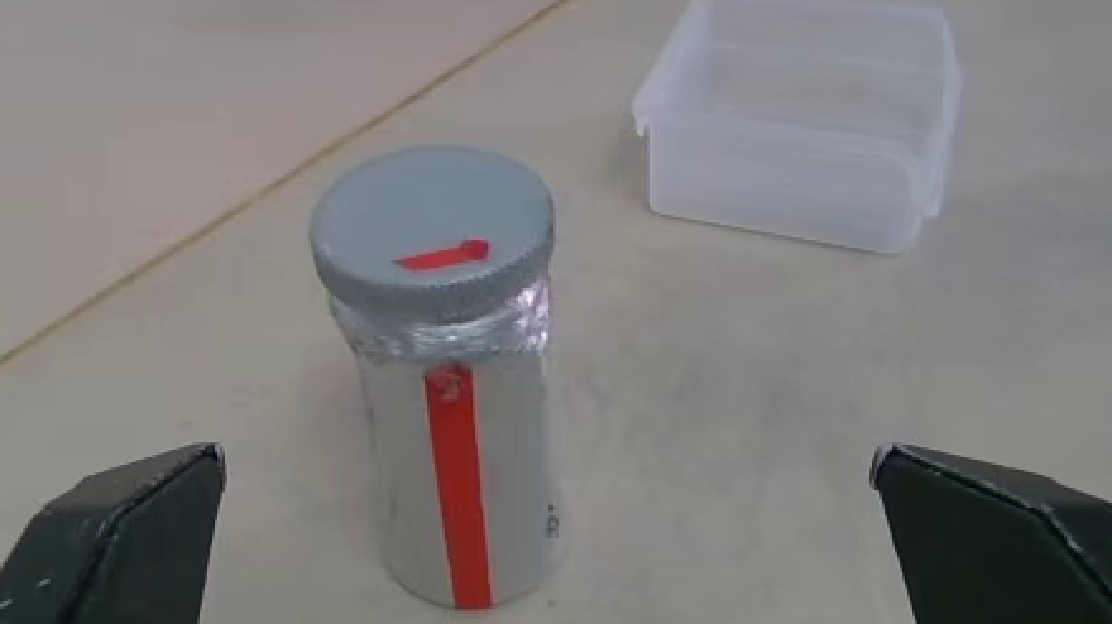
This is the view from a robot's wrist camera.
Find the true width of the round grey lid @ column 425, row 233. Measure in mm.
Maybe 46 mm.
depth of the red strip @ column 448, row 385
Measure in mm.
About 196 mm from the camera.
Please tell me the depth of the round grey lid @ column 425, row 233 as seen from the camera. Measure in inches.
7.4 in.
